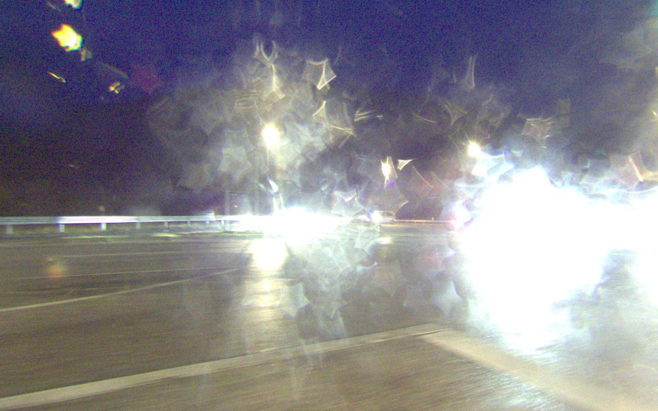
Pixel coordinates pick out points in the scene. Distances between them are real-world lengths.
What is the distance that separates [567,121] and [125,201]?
86.3ft

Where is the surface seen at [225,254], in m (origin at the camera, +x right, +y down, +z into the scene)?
(-2.66, 1.21, 10.89)

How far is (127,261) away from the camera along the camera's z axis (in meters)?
9.35

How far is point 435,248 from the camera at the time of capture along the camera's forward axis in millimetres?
13229

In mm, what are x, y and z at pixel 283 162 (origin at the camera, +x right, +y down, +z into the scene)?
(-1967, -1807, 18289)

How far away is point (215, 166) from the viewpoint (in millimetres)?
18338

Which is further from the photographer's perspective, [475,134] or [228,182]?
[475,134]

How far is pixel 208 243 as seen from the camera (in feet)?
43.7

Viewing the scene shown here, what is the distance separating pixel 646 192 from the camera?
52.3 feet

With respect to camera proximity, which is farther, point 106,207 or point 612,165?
point 106,207

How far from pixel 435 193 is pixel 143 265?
92.7 ft

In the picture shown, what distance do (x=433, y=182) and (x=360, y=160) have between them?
11.8 metres

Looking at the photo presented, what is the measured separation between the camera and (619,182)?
16.4 metres

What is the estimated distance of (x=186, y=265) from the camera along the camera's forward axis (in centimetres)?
906

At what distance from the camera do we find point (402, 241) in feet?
50.8

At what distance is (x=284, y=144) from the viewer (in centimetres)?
1810

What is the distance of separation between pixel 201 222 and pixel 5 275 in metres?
20.7

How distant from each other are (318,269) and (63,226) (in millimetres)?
15850

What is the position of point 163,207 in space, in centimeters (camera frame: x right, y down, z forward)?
(-1156, 14, 2945)

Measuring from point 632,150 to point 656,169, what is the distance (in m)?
1.05

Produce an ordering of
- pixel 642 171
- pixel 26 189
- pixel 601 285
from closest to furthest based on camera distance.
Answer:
pixel 601 285 < pixel 642 171 < pixel 26 189

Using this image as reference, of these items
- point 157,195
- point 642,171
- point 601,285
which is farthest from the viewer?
point 157,195
